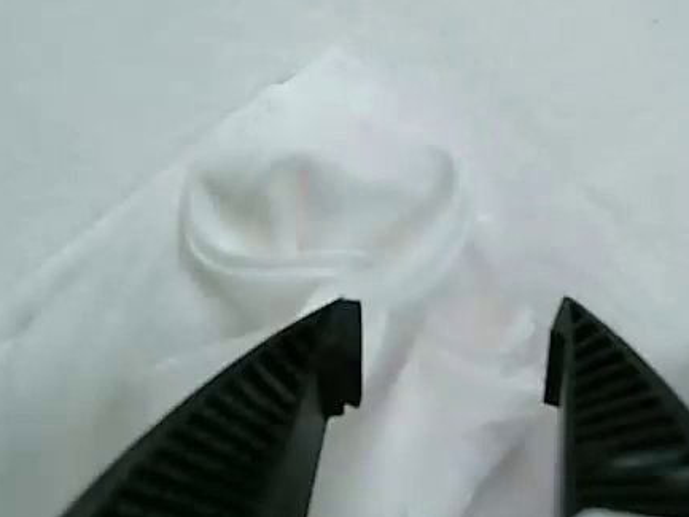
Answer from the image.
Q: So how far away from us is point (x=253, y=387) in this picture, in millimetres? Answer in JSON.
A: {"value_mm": 111}
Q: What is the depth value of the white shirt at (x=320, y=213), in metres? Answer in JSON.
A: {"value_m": 0.205}
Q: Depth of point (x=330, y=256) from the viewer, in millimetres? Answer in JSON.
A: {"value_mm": 203}
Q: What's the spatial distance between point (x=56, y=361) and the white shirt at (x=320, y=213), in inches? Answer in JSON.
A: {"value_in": 3.2}
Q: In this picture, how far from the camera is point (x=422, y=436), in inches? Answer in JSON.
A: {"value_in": 7.6}
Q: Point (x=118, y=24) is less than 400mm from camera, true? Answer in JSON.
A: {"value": true}
